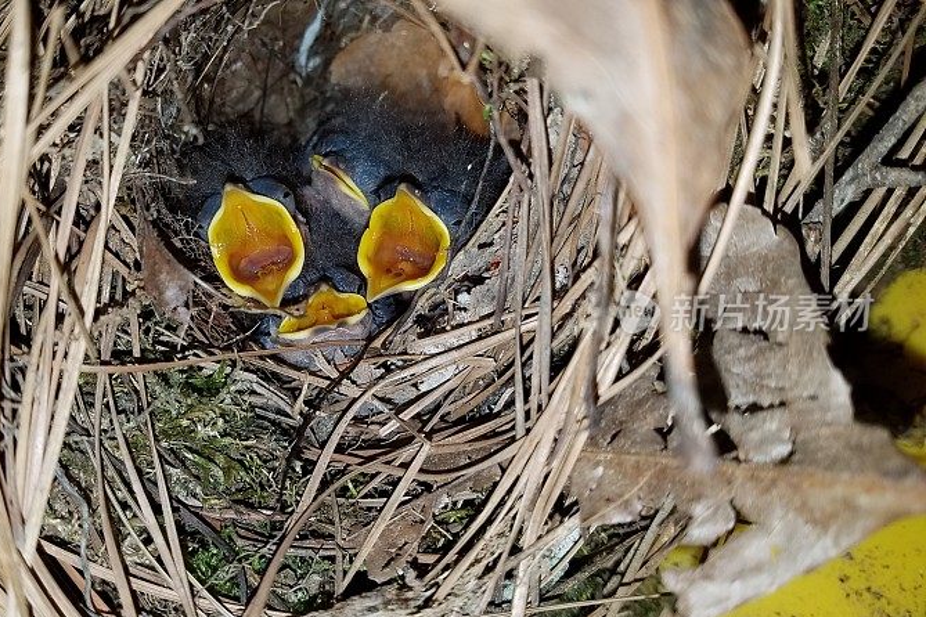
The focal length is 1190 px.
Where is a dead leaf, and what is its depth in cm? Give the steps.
Pixel: (410, 74)
Endpoints: (346, 46), (483, 107)
Span in pixels = √((483 − 346)² + (107 − 46)²) = 150 px
Actual span ≈ 1.9 cm
Distance from the camera = focal length × actual span / span in pixels = 1190 × 1.9 / 150 = 15.1 cm
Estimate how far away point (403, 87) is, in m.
0.15
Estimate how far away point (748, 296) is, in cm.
11.1
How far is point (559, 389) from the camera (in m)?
0.12
